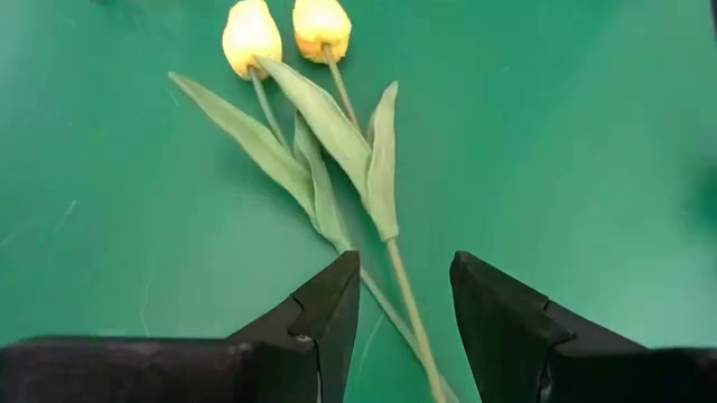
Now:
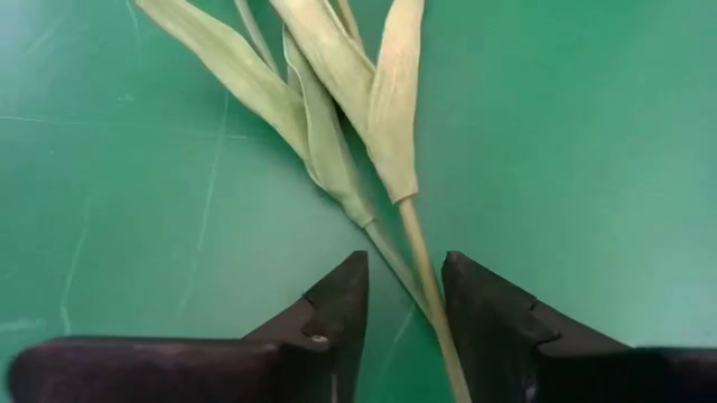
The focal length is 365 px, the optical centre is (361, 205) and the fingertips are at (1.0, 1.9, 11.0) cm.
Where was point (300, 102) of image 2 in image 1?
[308, 175]
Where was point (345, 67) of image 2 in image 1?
[350, 149]
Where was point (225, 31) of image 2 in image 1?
[257, 127]
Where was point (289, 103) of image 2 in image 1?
[300, 176]
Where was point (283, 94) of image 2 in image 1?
[297, 170]
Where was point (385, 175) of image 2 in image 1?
[377, 220]
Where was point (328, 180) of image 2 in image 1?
[327, 229]
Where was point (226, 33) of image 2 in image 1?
[258, 128]
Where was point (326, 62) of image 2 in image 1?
[336, 144]
